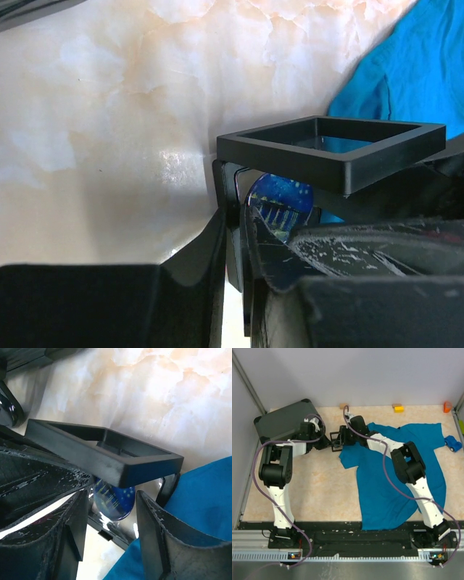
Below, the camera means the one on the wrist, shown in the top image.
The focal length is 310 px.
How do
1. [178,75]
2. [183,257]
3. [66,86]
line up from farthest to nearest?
[178,75] → [66,86] → [183,257]

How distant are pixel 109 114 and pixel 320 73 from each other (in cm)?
12.4

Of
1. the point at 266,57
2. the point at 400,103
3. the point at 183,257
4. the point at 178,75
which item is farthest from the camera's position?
the point at 400,103

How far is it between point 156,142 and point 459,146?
0.143m

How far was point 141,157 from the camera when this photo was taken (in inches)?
5.11

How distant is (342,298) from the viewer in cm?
4.1

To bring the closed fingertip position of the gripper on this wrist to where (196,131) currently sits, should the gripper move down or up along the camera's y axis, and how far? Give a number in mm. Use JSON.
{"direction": "up", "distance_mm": 39}

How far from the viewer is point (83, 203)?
0.119 m

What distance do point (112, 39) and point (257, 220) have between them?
90mm

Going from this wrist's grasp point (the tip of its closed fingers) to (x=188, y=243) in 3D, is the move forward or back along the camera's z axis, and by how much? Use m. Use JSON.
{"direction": "back", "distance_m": 0.051}

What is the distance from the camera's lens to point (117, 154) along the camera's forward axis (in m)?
0.124

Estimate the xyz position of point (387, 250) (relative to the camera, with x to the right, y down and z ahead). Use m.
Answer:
(0.061, 0.030, 0.120)

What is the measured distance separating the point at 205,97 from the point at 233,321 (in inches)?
4.76

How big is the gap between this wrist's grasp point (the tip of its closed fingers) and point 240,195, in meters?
0.009

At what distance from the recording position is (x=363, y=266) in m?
0.126

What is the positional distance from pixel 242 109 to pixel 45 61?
8.4 cm

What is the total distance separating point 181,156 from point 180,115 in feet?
0.059

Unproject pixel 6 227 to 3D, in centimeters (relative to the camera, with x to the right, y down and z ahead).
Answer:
(-7.6, 1.8, 10.6)

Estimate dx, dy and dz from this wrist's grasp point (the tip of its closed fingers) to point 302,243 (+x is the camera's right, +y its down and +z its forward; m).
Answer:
(0.028, 0.011, -0.014)

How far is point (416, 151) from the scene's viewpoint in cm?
11.3

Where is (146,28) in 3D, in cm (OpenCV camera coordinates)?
(-3.3, -5.7, 12.3)

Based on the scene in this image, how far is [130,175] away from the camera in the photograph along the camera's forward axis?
0.128m

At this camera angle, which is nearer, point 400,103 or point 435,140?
point 435,140

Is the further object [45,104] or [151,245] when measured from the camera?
[151,245]

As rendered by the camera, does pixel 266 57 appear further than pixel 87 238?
Yes

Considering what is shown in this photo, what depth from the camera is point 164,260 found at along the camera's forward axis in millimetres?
85

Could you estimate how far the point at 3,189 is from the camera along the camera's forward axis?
104 millimetres
